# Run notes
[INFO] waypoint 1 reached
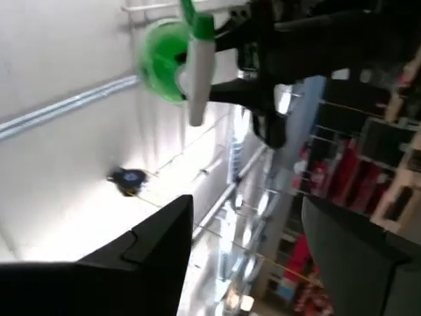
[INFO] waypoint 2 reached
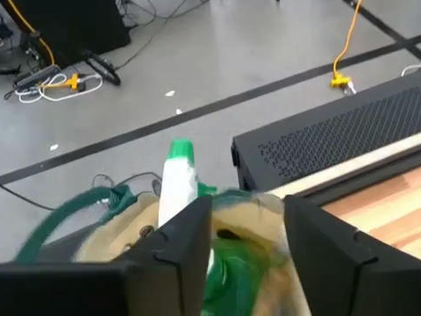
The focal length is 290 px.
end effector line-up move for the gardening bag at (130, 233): Left 6.5cm and down 4.2cm
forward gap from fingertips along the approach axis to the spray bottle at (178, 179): 4.6cm
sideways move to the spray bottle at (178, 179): Left 3.5cm
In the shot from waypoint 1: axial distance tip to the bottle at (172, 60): 19.4cm
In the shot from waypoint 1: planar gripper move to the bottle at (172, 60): Left 6.1cm and up 5.3cm
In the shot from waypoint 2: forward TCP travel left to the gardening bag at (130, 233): 4.5cm
